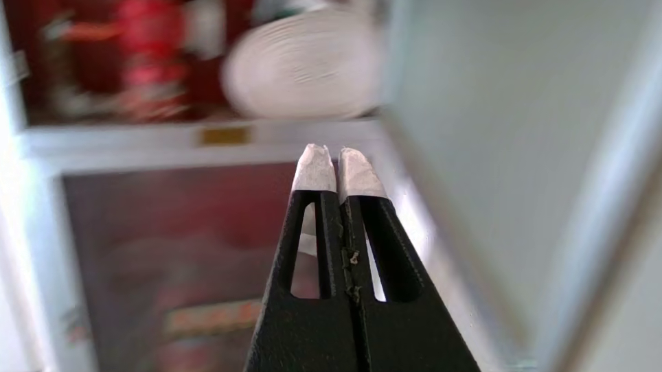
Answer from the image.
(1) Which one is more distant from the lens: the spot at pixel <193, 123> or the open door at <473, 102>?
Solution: The spot at pixel <193, 123>
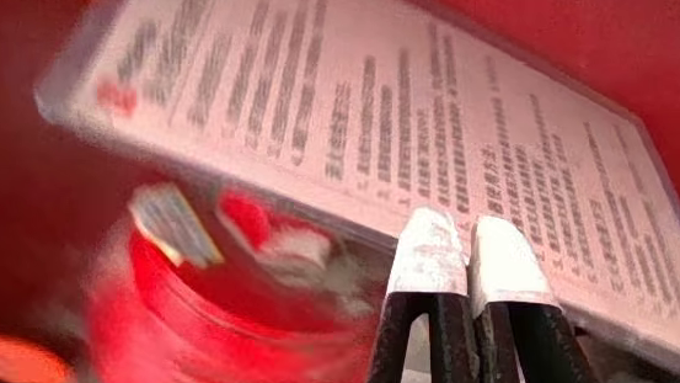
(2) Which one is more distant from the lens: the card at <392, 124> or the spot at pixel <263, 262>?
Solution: The spot at pixel <263, 262>
